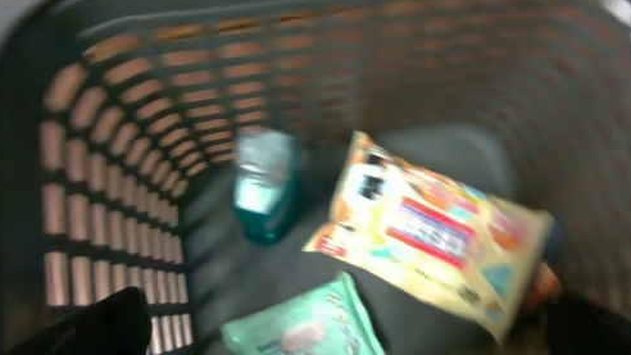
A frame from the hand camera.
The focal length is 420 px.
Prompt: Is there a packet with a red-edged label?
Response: Yes, there is a pale yellow packet with a red-edged label.

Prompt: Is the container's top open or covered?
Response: Its top is open.

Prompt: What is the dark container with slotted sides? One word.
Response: Basket

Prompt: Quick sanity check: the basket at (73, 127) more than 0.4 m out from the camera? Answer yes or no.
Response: No

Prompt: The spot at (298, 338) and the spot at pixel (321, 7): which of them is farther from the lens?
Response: The spot at (298, 338) lies farther out.

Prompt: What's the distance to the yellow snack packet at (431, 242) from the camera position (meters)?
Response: It's 0.392 m away.

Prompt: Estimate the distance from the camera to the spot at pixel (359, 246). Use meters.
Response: It's 0.392 m away.

